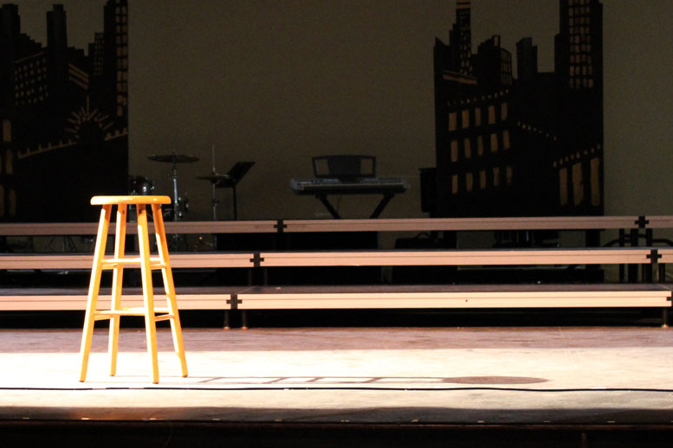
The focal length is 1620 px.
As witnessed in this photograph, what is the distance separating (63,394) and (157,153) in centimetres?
1045

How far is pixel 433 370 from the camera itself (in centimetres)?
562

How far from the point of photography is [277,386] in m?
4.91

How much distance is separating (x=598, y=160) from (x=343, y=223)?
463 cm

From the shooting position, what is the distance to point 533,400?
4.35m

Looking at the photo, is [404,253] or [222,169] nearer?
[404,253]

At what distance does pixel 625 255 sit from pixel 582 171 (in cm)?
565

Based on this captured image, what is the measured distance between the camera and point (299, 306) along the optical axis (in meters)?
7.93

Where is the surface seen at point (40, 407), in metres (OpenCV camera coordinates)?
(-0.77, 0.48, 4.24)

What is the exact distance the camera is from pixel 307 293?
805 cm

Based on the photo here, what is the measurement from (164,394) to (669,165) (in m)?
10.5

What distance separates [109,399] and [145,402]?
0.17 metres

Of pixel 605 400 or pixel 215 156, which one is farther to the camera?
pixel 215 156

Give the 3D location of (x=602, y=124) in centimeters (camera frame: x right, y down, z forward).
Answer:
(235, -88, 1435)

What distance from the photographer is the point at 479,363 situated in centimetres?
590

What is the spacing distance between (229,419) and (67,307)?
13.7 ft

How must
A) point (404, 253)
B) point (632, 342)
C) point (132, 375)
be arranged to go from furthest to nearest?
point (404, 253) > point (632, 342) > point (132, 375)

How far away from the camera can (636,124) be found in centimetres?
1441

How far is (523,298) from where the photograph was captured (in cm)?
792

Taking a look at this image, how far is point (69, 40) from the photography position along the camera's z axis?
15.0 metres

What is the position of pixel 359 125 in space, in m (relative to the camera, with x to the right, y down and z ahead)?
(0.21, -0.89, 14.72)

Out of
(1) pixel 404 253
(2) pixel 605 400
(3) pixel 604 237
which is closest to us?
(2) pixel 605 400
